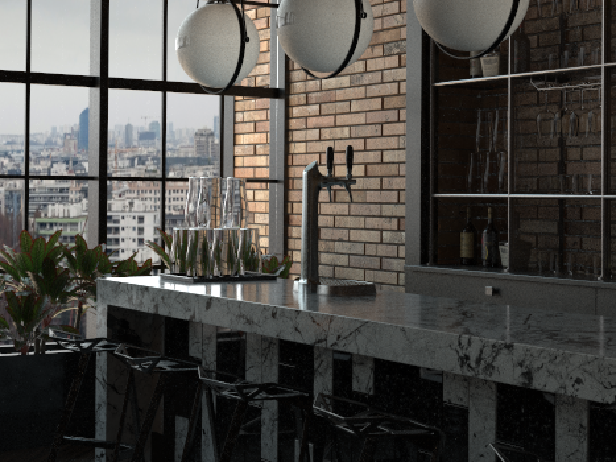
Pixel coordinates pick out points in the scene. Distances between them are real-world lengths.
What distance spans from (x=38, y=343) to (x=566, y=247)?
266 centimetres

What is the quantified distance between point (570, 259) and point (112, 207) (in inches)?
100

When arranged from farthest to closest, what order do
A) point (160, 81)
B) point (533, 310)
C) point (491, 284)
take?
point (160, 81) → point (491, 284) → point (533, 310)

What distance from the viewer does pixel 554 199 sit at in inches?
232

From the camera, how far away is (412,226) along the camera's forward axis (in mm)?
6140

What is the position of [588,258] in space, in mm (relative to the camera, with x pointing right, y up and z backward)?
(1271, -119, -5430)

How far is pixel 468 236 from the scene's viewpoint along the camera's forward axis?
6070 millimetres

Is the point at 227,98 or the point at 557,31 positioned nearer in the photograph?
the point at 557,31

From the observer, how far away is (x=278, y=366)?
4.05m

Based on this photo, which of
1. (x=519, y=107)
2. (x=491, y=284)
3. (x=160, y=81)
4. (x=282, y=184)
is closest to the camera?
(x=491, y=284)

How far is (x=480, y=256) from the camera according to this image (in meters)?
6.33

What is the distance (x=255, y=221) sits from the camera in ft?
23.2

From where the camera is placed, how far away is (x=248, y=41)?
14.7 ft

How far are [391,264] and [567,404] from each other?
131 inches

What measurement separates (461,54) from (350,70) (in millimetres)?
660

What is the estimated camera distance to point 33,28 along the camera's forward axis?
6.22 metres

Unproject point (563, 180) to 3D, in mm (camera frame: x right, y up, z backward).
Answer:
(1170, 236, -5461)

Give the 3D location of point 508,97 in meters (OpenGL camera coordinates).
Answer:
(1.04, 0.70, -6.14)

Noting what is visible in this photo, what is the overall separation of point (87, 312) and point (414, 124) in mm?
2072

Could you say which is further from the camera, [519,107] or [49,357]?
[519,107]

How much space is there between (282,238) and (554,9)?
91.7 inches

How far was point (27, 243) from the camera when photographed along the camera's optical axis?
5.88 meters

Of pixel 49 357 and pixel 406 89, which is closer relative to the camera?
pixel 49 357
